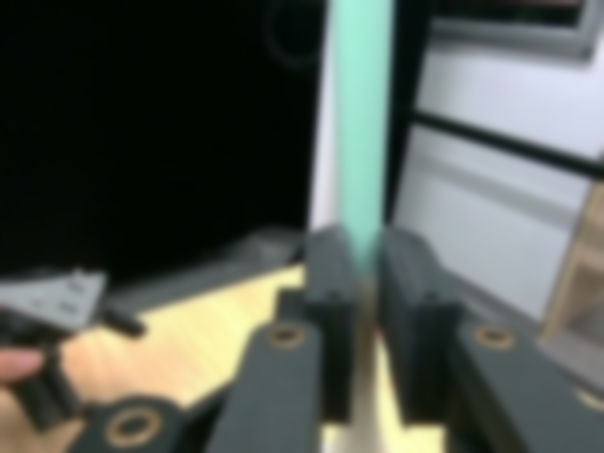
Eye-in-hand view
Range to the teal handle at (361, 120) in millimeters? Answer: roughly 88 millimeters
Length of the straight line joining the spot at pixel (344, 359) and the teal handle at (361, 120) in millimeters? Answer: roughly 45 millimeters
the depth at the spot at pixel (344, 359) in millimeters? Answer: roughly 78 millimeters
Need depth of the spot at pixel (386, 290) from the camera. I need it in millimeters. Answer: roughly 93 millimeters
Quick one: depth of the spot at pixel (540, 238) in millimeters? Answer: roughly 1485 millimeters
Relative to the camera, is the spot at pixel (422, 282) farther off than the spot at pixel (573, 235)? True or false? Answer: false
